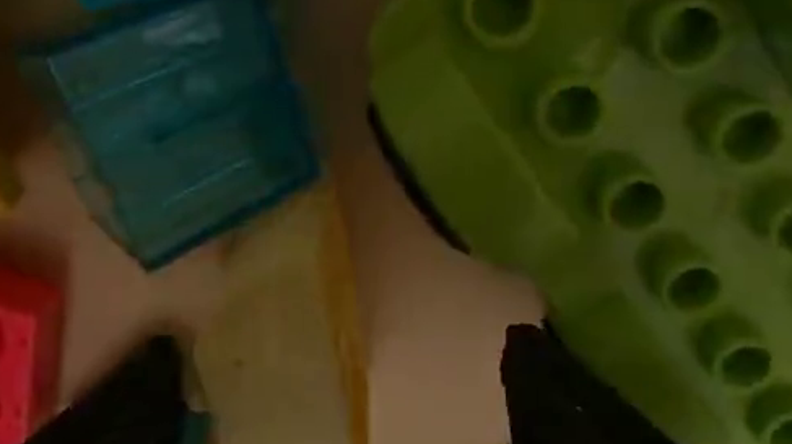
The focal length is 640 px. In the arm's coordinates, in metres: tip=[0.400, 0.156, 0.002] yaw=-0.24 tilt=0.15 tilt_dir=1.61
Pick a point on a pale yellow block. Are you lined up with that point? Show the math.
Pale yellow block: pixel (278, 379)
Going straight down, the gripper lands at: (347, 363)
Offset right in the picture ≈ -0.008 m
Offset up in the picture ≈ 0.005 m, after correcting for the viewing angle (in raw pixels, the point is below the landing spot)
Picture right, in the arm's axes = (cos(yaw), sin(yaw)) = (cos(-0.24), sin(-0.24)) = (0.971, -0.238)
Picture up, in the arm's axes = (-sin(yaw), cos(yaw)) = (0.238, 0.971)
Move = offset right × picture right + offset up × picture up = -0.008 × (0.971, -0.238) + 0.005 × (0.238, 0.971) = (-0.007, 0.007) m
Target = tip + move = (0.400, 0.156) + (-0.007, 0.007) = (0.393, 0.163) m
Distance to move = √((-0.007)² + 0.007²) = 0.010 m
Lined up (within 0.02 m)? 0.010 < 0.02, so yes
